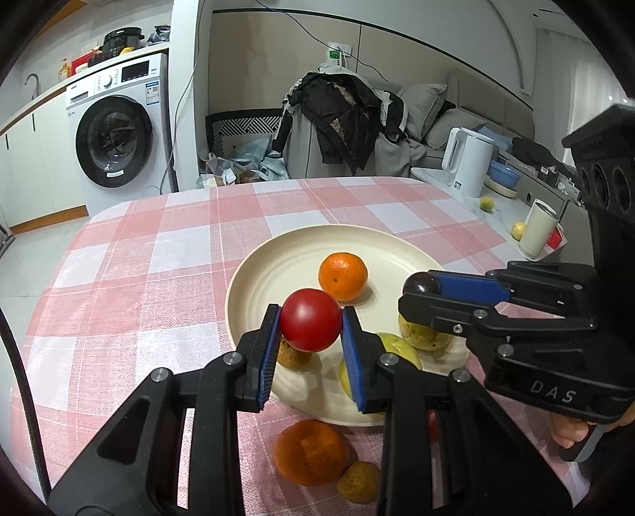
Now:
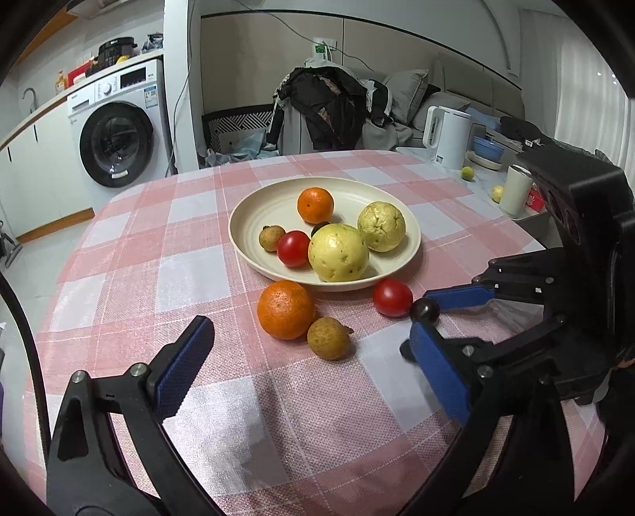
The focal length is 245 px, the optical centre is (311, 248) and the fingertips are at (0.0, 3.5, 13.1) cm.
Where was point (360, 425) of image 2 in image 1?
out of view
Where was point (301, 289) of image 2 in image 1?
[334, 441]
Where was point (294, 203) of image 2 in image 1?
[312, 263]
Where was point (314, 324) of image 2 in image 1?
[345, 474]
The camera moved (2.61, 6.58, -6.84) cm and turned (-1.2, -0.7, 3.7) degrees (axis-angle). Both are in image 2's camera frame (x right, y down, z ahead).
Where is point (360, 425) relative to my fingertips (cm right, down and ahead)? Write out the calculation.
Match in image 1: out of view, so can't triangulate
Depth ~ 11.9 cm
Right of the camera ~ 3.0 cm
Down from the camera ~ 10.9 cm
From the fingertips = (right, down, depth) - fingertips = (3.0, 10.9, 11.9) - (0.0, 3.5, 13.1) = (3.0, 7.4, -1.2) cm
Between the fingers? no
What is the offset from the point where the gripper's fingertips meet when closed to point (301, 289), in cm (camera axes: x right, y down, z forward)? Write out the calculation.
Match in image 1: (334, 441)
Lens distortion: too large to triangulate
Depth ~ 16.6 cm
Right of the camera = (x - centre x) * depth / focal length = (301 - 311) * 16.6 / 245 = -0.7 cm
Down from the camera = (y - centre y) * depth / focal length = (289 - 248) * 16.6 / 245 = 2.8 cm
From the fingertips = (right, down, depth) - fingertips = (-0.7, 2.8, 16.6) - (0.0, 3.5, 13.1) = (-0.7, -0.7, 3.5) cm
Between the fingers? no
